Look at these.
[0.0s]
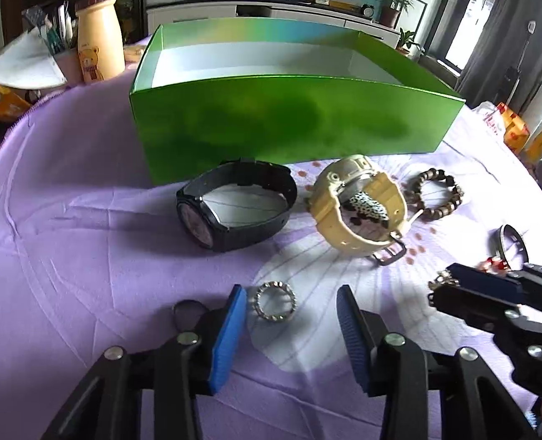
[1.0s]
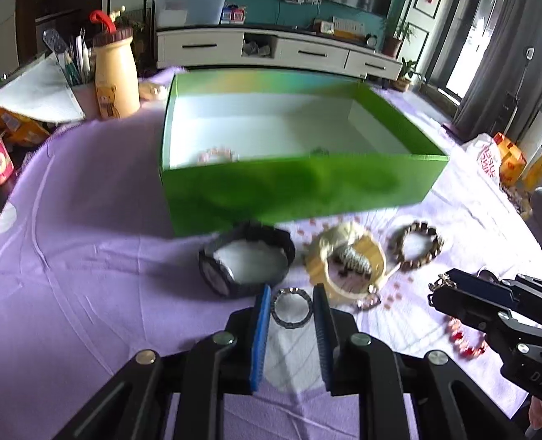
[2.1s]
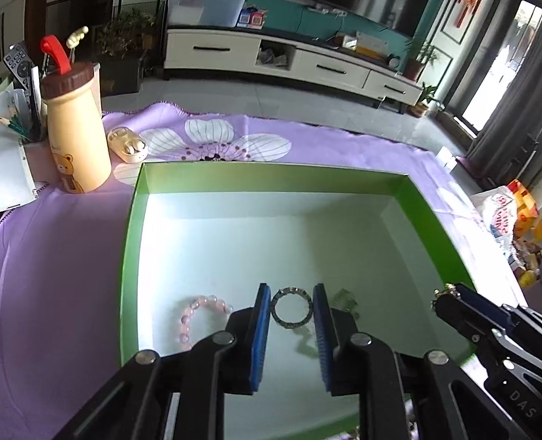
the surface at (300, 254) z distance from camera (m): 0.250
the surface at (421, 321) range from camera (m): 0.220
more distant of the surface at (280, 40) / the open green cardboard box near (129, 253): surface at (280, 40)
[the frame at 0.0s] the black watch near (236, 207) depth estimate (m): 0.161
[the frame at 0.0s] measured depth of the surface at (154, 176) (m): 0.157
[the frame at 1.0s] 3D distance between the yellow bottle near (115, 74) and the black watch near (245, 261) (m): 0.329
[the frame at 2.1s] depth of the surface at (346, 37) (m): 1.555
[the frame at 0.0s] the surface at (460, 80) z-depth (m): 1.608
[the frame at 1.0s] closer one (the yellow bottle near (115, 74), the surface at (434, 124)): yellow bottle near (115, 74)
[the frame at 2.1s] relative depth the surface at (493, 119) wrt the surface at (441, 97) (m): -0.634
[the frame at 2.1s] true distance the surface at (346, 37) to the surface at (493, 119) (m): 1.463
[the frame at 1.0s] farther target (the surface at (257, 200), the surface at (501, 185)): surface at (501, 185)
